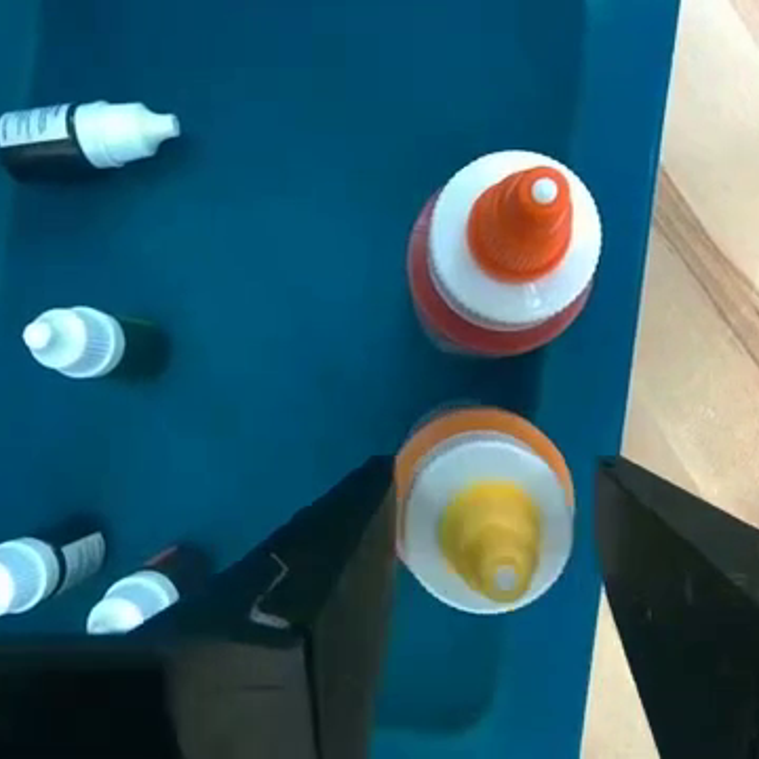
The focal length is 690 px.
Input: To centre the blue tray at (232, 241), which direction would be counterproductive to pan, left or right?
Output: right
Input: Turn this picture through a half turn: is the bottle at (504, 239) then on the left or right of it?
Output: left
